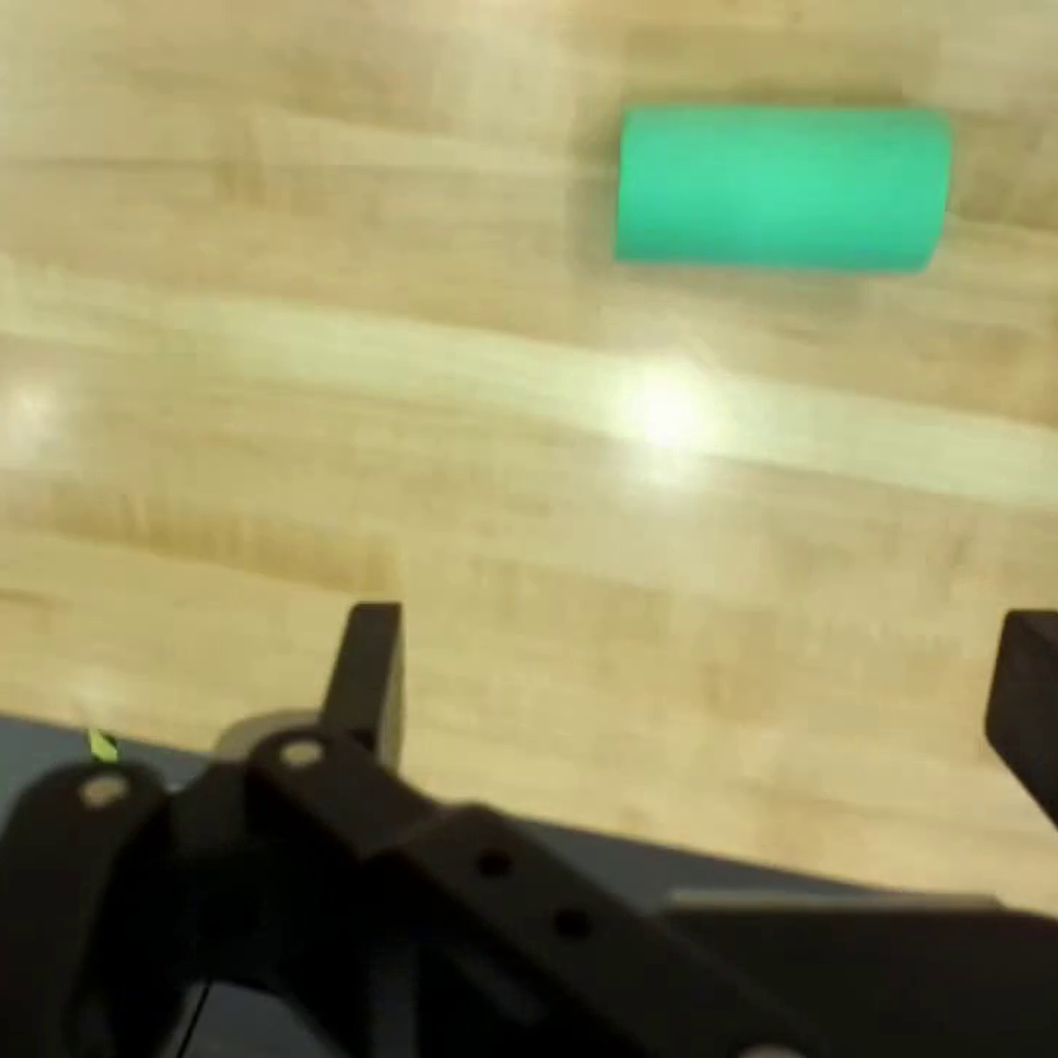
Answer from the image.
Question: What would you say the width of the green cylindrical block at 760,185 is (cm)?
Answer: 3.6 centimeters

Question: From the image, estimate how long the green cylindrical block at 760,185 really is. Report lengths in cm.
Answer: 7.3 centimeters

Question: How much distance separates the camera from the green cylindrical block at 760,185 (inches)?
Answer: 9.6 inches

